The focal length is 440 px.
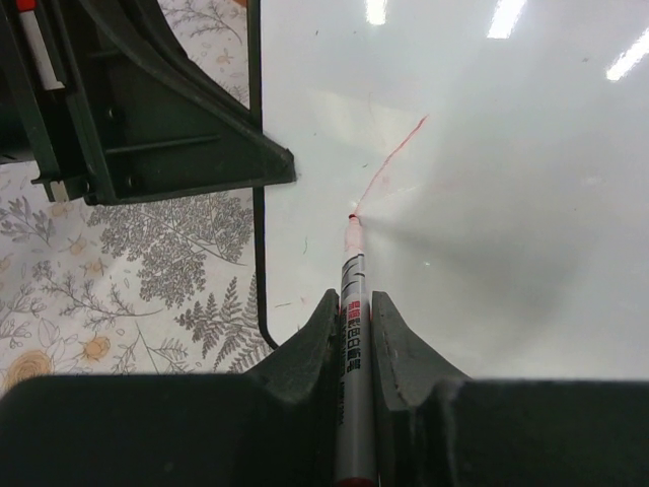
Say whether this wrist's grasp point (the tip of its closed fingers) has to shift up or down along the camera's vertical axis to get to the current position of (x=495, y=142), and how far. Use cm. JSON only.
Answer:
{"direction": "up", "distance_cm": 5.7}

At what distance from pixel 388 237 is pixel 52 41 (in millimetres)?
155

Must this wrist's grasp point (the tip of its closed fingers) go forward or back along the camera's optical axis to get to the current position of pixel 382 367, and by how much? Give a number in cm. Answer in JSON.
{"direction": "back", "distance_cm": 6.5}

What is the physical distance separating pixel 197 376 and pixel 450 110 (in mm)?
146

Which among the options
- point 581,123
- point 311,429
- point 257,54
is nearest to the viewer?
point 311,429

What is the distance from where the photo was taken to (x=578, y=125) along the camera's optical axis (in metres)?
0.137

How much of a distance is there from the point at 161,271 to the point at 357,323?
263 mm

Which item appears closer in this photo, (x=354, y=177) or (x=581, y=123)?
(x=581, y=123)

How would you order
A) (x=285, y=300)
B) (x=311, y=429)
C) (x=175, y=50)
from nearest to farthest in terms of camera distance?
(x=311, y=429) → (x=175, y=50) → (x=285, y=300)

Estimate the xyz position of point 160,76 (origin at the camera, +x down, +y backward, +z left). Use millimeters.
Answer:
(-69, -187, 67)

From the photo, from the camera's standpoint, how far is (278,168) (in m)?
0.199

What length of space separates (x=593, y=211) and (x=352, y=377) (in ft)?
0.357

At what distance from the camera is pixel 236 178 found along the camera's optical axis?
203mm

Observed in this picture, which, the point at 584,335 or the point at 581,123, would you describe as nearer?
the point at 581,123

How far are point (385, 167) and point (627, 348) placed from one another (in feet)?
0.404

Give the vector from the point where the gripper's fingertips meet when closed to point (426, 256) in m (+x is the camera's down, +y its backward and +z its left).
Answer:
(-0.014, -0.046, -0.034)

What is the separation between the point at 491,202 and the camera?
166 millimetres

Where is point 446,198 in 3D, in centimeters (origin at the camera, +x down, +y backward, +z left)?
(-1.8, -17.6, -5.0)

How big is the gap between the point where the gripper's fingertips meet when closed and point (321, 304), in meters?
0.022

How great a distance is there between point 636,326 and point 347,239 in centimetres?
12.0

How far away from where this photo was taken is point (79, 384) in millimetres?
36

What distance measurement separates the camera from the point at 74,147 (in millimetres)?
194

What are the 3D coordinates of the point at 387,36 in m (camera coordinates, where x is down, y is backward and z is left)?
(-0.074, -0.155, -0.023)

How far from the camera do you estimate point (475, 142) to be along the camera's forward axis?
0.158 metres

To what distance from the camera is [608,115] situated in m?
0.131

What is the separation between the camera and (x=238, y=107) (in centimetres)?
20.3

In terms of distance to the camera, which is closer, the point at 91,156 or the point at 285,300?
the point at 91,156
